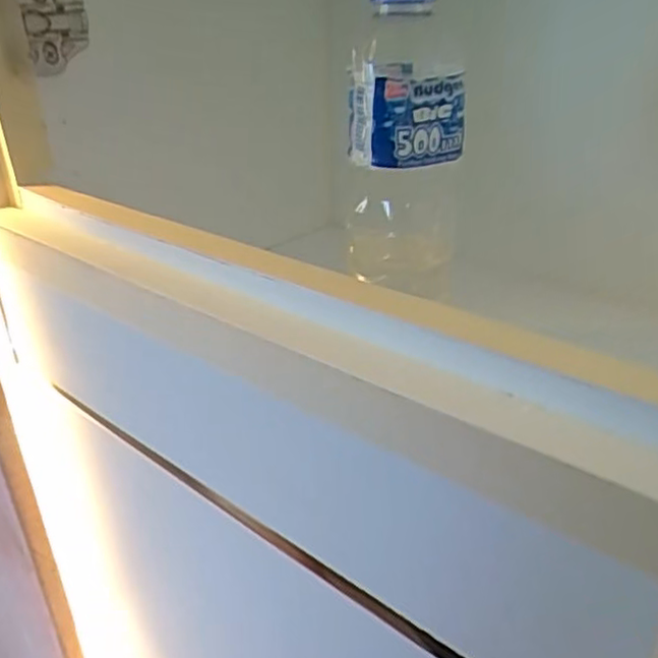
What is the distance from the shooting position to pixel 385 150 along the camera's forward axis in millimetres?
323

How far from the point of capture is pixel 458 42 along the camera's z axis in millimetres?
356

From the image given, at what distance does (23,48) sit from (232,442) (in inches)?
10.22

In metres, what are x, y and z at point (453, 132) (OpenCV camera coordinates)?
(0.061, -0.096, 0.329)

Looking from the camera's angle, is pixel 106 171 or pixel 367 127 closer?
pixel 367 127

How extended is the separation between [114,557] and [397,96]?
0.514 meters

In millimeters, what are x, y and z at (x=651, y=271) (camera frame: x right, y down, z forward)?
(244, -44, 503)

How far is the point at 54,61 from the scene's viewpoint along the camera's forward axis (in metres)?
0.410

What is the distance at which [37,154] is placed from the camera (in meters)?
0.429

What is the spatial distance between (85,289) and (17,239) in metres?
0.071

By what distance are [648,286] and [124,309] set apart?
392mm

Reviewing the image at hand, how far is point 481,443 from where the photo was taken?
0.198 metres

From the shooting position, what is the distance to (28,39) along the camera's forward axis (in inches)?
15.51

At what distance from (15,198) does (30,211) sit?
1.7 cm

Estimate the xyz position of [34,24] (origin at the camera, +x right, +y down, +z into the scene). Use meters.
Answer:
(-0.176, -0.182, 0.408)

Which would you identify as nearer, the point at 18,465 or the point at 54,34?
the point at 54,34

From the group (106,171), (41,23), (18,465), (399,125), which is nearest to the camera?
(399,125)

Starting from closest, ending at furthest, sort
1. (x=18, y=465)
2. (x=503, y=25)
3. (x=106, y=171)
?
1. (x=503, y=25)
2. (x=18, y=465)
3. (x=106, y=171)

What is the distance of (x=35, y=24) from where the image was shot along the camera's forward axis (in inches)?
16.02

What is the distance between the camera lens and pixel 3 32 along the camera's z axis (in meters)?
0.382

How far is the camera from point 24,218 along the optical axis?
413 mm

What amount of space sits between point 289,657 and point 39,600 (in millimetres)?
215

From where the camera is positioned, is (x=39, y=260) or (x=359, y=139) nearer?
(x=359, y=139)
